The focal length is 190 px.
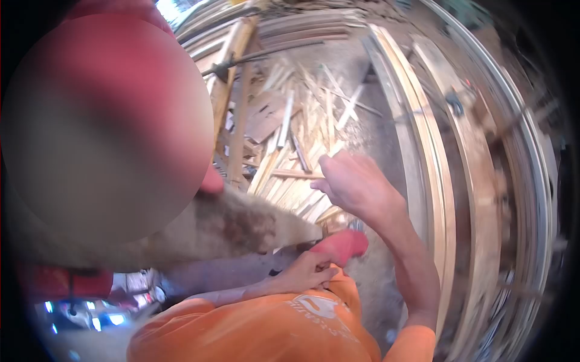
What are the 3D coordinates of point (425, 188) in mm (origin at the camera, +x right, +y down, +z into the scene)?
(789, -23, 873)

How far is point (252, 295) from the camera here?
323mm

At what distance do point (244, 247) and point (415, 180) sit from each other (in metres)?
1.087

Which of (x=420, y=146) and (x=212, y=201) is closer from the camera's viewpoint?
(x=212, y=201)

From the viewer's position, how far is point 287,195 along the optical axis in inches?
52.12

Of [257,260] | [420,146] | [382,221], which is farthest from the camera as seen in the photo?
[257,260]

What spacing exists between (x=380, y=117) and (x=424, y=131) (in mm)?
713

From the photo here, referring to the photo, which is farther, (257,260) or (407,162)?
(257,260)

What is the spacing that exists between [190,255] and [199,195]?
49 millimetres

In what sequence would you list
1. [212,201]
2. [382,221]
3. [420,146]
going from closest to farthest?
[212,201] → [382,221] → [420,146]

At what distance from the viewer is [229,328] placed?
0.166 m

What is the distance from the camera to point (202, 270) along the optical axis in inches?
62.43

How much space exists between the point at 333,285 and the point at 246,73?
1.564 m

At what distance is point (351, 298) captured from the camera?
0.461m

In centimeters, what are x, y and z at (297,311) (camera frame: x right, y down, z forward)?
(1.1, 18.3, 24.3)

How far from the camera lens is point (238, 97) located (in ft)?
3.792

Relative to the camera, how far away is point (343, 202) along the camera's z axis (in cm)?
22.9

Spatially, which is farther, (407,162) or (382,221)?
(407,162)

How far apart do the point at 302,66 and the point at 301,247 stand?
78.48 inches

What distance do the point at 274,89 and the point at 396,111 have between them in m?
1.313

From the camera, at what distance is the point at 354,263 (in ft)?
4.281

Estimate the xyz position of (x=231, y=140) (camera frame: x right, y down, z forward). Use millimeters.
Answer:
(-372, -330, 1102)

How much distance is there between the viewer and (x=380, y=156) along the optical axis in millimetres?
1432
